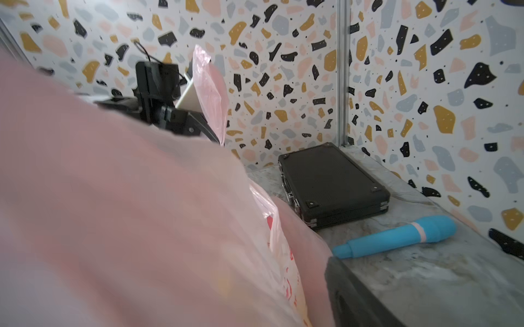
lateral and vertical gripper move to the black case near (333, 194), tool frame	18.2 cm right, then 17.7 cm down
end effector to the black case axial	30.6 cm
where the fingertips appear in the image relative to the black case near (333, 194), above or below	below
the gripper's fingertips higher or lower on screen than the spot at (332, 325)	higher
